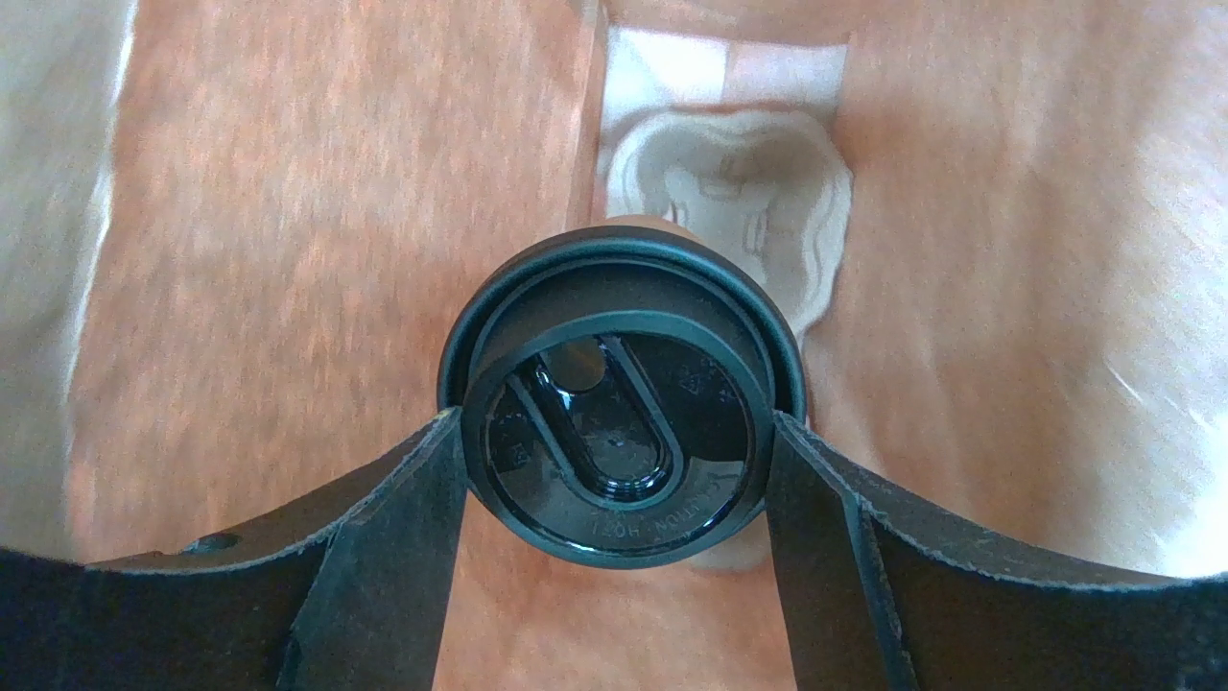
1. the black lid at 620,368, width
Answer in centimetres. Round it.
The span of the black lid at 620,368 from edge to edge is 8 cm.
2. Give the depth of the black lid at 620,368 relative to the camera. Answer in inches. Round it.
The black lid at 620,368 appears at a camera distance of 5 in.
